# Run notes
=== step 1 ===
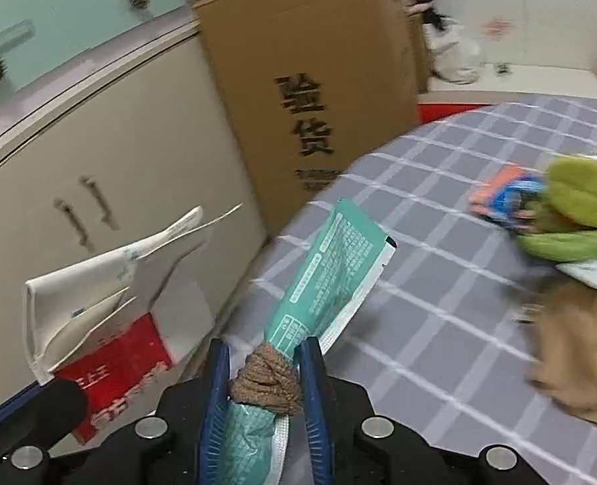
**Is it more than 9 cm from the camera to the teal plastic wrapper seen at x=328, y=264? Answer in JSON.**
{"estimate": true}

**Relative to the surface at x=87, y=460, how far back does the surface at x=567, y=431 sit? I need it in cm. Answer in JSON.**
{"estimate_cm": 6.3}

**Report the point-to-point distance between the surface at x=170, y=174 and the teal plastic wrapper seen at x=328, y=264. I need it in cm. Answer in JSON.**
{"estimate_cm": 82.4}

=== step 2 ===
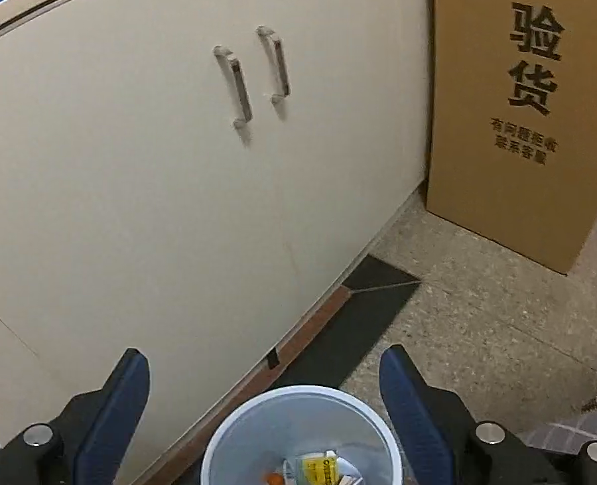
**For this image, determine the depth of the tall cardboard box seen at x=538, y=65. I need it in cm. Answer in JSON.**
{"estimate_cm": 63.2}

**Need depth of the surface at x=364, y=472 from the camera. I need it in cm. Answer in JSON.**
{"estimate_cm": 59.1}

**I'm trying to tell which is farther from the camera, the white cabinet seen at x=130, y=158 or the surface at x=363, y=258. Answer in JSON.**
{"estimate": "surface at x=363, y=258"}

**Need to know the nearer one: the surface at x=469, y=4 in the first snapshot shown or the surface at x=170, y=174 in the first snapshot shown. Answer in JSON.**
{"estimate": "surface at x=170, y=174 in the first snapshot shown"}

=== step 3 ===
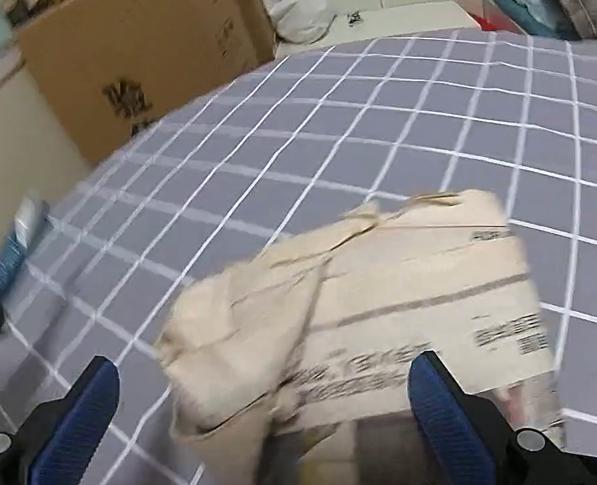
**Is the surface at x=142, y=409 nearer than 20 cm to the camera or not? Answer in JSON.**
{"estimate": true}

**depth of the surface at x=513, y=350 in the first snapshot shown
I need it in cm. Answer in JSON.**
{"estimate_cm": 17.0}

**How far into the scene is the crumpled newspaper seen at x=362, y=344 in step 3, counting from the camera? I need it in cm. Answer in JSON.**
{"estimate_cm": 13.1}

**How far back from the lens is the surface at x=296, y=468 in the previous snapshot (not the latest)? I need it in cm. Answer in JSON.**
{"estimate_cm": 61.6}

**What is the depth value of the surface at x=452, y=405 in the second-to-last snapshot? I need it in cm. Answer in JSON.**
{"estimate_cm": 8.8}

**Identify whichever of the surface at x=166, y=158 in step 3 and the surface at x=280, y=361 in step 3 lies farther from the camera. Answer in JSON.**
{"estimate": "surface at x=166, y=158 in step 3"}

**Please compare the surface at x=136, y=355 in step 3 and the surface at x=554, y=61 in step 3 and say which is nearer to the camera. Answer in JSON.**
{"estimate": "surface at x=136, y=355 in step 3"}

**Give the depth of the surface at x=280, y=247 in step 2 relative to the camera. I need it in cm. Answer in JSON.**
{"estimate_cm": 65.6}

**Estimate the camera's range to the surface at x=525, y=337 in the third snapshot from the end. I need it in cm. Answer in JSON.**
{"estimate_cm": 17.4}

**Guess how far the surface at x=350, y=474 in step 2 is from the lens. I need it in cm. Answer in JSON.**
{"estimate_cm": 60.3}

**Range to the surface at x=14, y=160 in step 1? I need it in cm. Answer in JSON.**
{"estimate_cm": 53.4}

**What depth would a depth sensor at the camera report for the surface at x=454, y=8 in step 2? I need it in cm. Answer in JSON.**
{"estimate_cm": 66.9}

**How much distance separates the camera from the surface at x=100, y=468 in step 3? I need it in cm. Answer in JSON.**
{"estimate_cm": 13.1}

